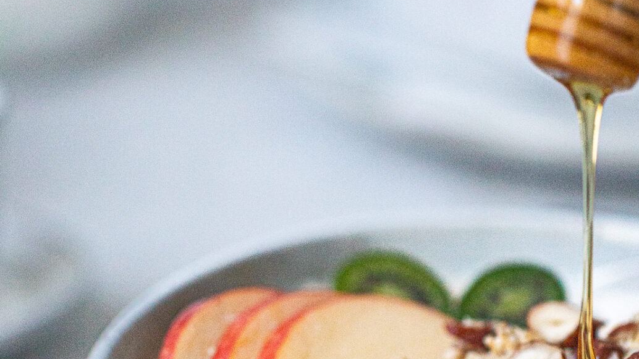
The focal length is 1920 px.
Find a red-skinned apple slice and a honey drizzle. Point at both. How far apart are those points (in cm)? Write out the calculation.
Red-skinned apple slice: at (361, 339), depth ≈ 45.7 cm
Honey drizzle: at (589, 153), depth ≈ 42.3 cm
Gap across the image ≈ 6.7 cm
Depth gap = 45.7 − 42.3 = 3.4 cm
Distance = √(gap across the image² + depth gap²) = √(6.7² + 3.4²) = 7.5 cm
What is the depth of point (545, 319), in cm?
46.9
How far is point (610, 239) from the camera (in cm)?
50.1
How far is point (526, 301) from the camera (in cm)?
48.5
